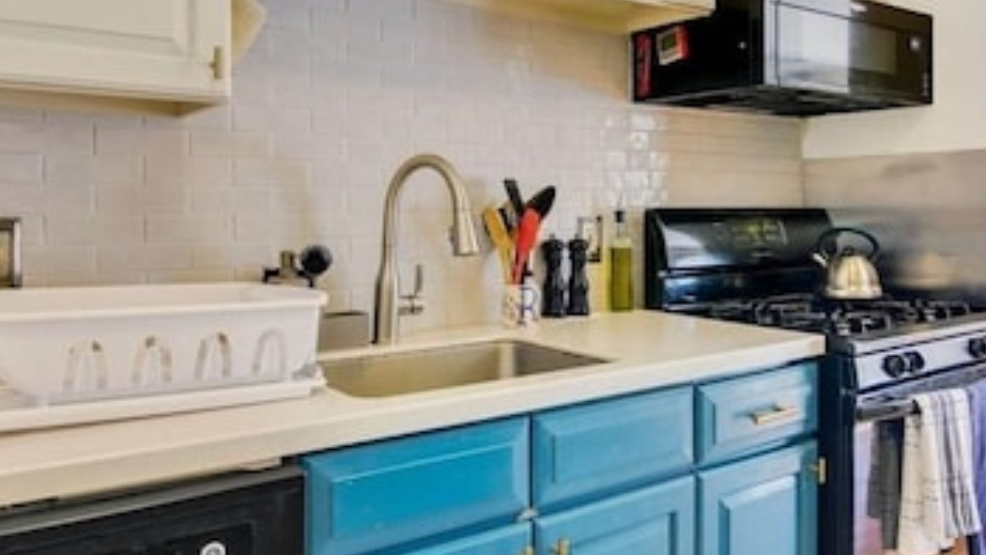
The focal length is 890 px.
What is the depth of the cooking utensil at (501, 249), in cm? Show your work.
Edges: (485, 208), (512, 282)
True size ≈ 18.6 cm
Size in the image = sqrt((512 - 485)^2 + (282 - 208)^2) = 79 px
Distance from the camera = focal length * true size / size in the image = 890 * 18.6 / 79 = 209.5 cm
